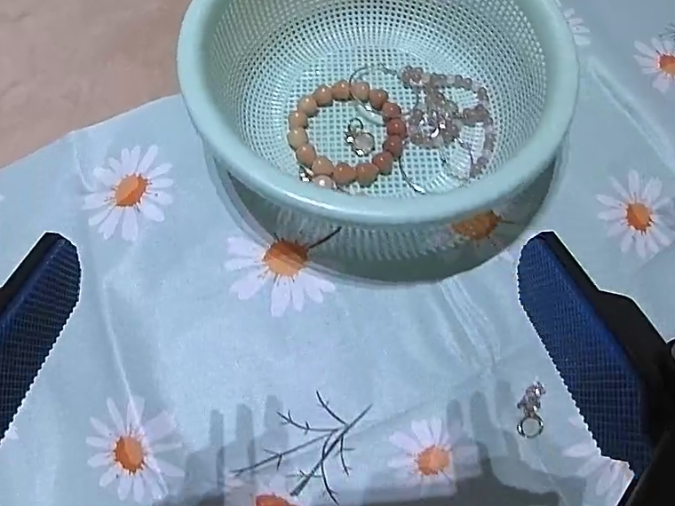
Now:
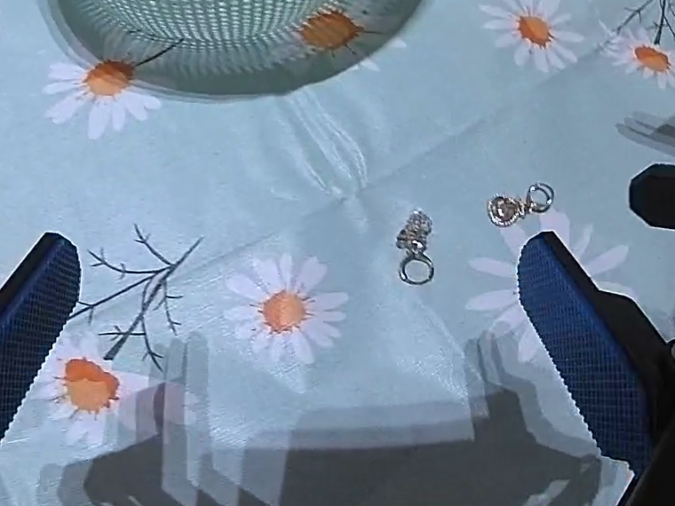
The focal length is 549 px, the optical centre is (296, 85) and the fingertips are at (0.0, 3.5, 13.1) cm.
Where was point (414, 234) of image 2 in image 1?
[531, 400]
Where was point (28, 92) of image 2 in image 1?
[211, 266]
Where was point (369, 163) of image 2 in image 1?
[502, 343]
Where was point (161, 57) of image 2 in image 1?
[330, 239]
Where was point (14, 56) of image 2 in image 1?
[193, 228]
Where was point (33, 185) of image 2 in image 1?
[224, 356]
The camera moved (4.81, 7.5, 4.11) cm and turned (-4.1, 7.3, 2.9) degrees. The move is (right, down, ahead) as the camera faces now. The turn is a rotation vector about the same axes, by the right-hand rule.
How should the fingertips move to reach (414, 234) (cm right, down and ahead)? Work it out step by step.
Same point in image 1: (531, 400)
Lens distortion: too large to triangulate
Depth by eye ≈ 20.0 cm
Right of the camera ≈ 4.5 cm
Down from the camera ≈ 5.7 cm
Offset = (right, down, depth) - fingertips = (4.5, 5.7, 20.0) - (0.0, 3.5, 13.1) = (4.5, 2.2, 6.9) cm
Between the fingers? no
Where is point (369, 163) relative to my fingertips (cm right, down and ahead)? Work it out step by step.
Same point in image 1: (502, 343)
Lens distortion: too large to triangulate
Depth by eye ≈ 21.7 cm
Right of the camera = (x - centre x) × depth / focal length = (369 - 296) × 21.7 / 549 = 2.9 cm
Down from the camera = (y - centre y) × depth / focal length = (163 - 85) × 21.7 / 549 = 3.1 cm
Offset = (right, down, depth) - fingertips = (2.9, 3.1, 21.7) - (0.0, 3.5, 13.1) = (2.9, -0.4, 8.6) cm
Between the fingers? no
